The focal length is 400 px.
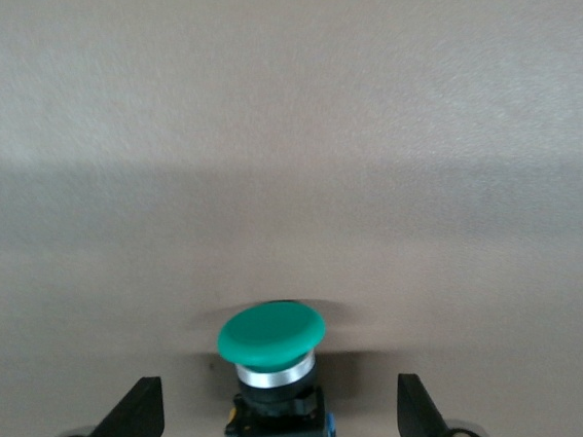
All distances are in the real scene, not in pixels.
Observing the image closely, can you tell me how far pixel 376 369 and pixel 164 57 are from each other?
14.6cm

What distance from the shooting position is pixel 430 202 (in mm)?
151

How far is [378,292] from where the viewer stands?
157 mm

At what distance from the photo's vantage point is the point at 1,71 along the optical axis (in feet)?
0.483

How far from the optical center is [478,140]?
147 mm

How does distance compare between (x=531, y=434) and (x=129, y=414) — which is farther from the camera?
(x=531, y=434)

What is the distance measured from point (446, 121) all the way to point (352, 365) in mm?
103

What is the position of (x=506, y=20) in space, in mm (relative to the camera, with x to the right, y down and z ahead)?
(77, -71, 141)

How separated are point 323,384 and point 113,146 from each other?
12.5 centimetres

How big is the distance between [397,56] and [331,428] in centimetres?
14.3

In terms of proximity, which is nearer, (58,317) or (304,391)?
(304,391)

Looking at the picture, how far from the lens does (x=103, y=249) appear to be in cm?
15.6

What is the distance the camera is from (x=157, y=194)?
15.3cm

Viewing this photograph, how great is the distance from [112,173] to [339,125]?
0.086 metres

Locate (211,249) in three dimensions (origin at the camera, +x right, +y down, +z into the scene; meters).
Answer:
(-0.031, 0.012, 0.156)

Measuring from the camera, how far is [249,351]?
132 mm

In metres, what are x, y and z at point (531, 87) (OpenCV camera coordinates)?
(0.088, -0.048, 0.144)

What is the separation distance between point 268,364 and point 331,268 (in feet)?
0.146

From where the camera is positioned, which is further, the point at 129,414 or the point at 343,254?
the point at 343,254

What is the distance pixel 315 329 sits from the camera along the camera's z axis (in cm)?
14.0

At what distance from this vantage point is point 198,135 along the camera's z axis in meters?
0.149
